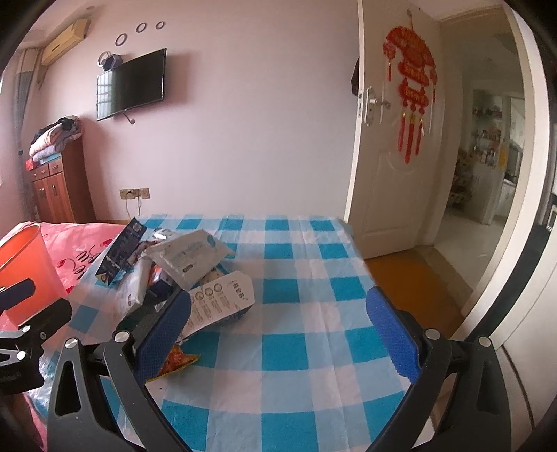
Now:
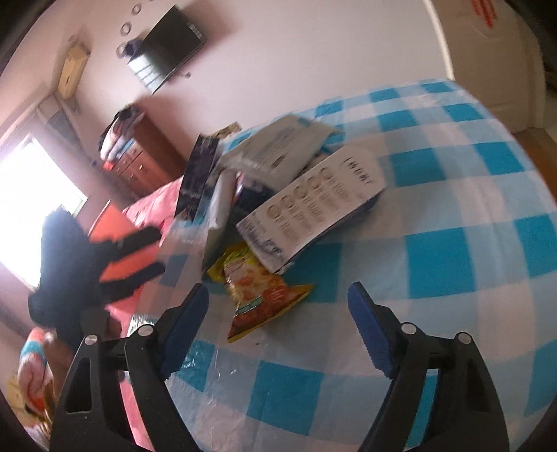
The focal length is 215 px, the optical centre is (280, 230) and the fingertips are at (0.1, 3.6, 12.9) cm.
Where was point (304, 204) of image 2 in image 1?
[200, 304]
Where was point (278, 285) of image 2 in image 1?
[178, 351]
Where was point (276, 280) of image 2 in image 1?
[176, 348]
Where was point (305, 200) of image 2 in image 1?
[201, 301]
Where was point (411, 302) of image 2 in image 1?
[263, 372]
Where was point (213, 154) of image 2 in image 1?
[139, 239]
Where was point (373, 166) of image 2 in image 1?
[249, 288]
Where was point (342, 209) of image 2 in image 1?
[223, 312]
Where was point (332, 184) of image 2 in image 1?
[220, 295]
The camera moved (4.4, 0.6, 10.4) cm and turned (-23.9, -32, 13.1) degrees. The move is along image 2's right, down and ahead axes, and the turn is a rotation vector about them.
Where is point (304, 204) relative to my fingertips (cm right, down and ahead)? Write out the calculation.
Match in image 1: (200, 304)
Lens distortion: too large to triangulate
Depth by eye ≈ 18.3 cm
Right of the camera = (x − centre x) × depth ÷ focal length = (304 − 280) × 18.3 ÷ 215 = 2.0 cm
Down from the camera = (y − centre y) × depth ÷ focal length = (204 − 230) × 18.3 ÷ 215 = -2.2 cm
Offset = (right, down, depth) − fingertips = (2.0, -2.2, 18.3) − (0.1, 3.6, 12.9) = (1.9, -5.8, 5.4) cm
Between the fingers? no
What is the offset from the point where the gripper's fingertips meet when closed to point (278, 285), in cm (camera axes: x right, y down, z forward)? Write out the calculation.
Match in image 1: (178, 351)
Lens distortion: too large to triangulate
Depth by eye ≈ 18.1 cm
Right of the camera = (x − centre x) × depth ÷ focal length = (278 − 280) × 18.1 ÷ 215 = -0.2 cm
Down from the camera = (y − centre y) × depth ÷ focal length = (285 − 230) × 18.1 ÷ 215 = 4.6 cm
Offset = (right, down, depth) − fingertips = (-0.2, 4.6, 18.1) − (0.1, 3.6, 12.9) = (-0.3, 1.0, 5.2) cm
Between the fingers? no
